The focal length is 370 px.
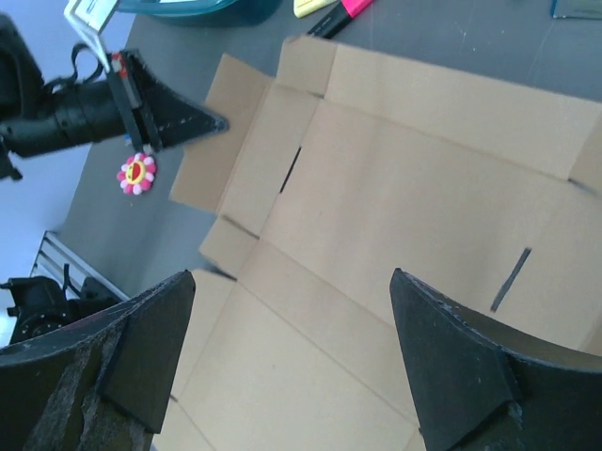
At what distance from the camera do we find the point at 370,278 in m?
0.371

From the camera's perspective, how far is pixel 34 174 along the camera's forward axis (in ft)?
2.295

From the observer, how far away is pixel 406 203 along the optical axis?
0.363 meters

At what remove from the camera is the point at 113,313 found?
0.321 feet

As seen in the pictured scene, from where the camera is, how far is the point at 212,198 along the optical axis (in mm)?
461

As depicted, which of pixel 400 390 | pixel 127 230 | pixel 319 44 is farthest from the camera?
pixel 127 230

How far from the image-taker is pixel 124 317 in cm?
9.5

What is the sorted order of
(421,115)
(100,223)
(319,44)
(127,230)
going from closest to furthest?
(421,115), (319,44), (127,230), (100,223)

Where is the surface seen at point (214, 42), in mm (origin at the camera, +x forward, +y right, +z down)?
(562, -132, -286)

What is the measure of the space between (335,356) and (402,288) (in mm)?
264

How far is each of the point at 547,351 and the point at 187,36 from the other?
0.674 m

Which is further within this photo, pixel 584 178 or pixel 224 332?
pixel 224 332

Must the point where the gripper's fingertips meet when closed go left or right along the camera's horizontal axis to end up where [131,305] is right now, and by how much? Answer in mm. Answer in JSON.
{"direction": "left", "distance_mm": 44}

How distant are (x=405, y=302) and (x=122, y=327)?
0.091m

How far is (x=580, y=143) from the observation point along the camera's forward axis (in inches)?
11.60

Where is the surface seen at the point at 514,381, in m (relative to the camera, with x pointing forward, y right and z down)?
(0.067, 0.039, 0.028)

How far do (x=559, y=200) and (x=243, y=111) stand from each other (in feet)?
1.086

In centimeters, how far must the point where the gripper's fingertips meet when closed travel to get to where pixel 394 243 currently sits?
23.5

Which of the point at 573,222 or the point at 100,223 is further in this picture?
the point at 100,223

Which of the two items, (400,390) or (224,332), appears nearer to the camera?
(400,390)

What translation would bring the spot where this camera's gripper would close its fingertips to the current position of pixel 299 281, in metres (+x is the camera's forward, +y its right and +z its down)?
(0.265, 0.002, 0.039)

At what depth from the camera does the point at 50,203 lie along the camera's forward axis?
2.427 feet

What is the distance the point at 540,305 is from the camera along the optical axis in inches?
11.49

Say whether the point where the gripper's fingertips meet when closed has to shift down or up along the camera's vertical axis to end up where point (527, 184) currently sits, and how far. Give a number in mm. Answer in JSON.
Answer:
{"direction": "up", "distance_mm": 58}

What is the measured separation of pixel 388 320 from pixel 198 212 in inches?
11.97

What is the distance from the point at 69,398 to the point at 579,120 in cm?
37.5

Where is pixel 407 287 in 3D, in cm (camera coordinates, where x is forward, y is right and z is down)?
(13.0, 3.8, 2.1)
